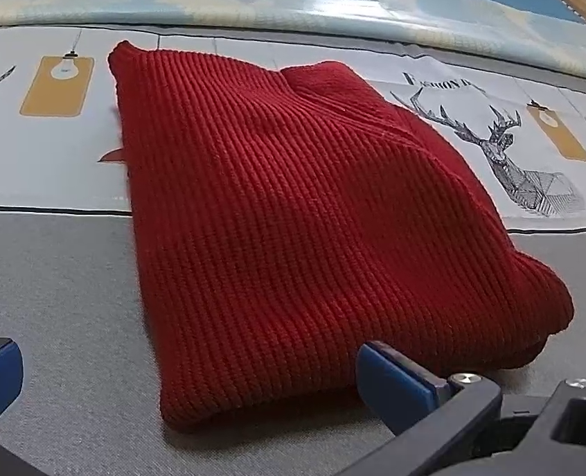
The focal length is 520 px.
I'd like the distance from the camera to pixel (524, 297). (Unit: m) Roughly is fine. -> 0.27
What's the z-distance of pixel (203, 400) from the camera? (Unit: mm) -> 236
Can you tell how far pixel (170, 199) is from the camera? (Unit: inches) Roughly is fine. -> 11
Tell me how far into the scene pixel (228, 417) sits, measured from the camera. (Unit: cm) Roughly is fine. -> 27
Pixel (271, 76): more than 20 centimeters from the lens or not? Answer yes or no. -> Yes
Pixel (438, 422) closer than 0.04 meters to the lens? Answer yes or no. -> No
